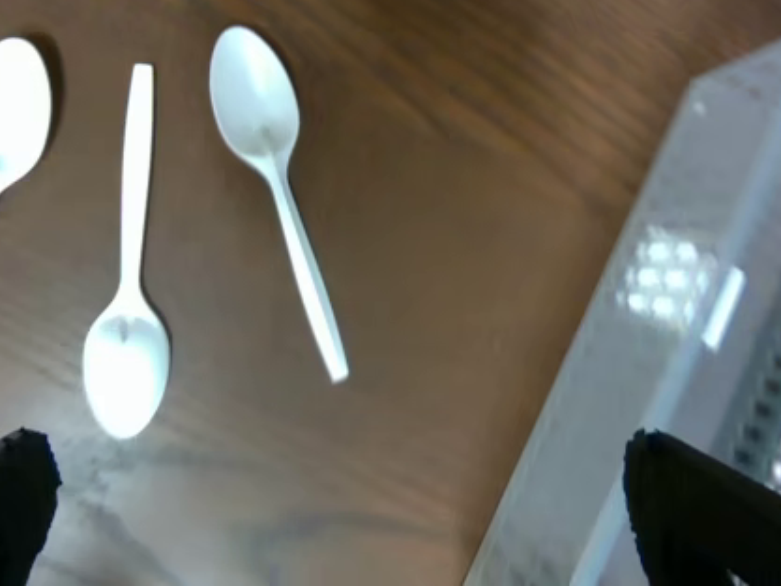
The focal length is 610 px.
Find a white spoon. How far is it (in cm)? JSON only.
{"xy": [251, 92], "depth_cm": 27.7}
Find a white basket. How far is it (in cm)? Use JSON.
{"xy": [731, 240], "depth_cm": 23.9}
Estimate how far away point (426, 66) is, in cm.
29.9
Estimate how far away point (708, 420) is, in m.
0.33
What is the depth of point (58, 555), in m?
0.27
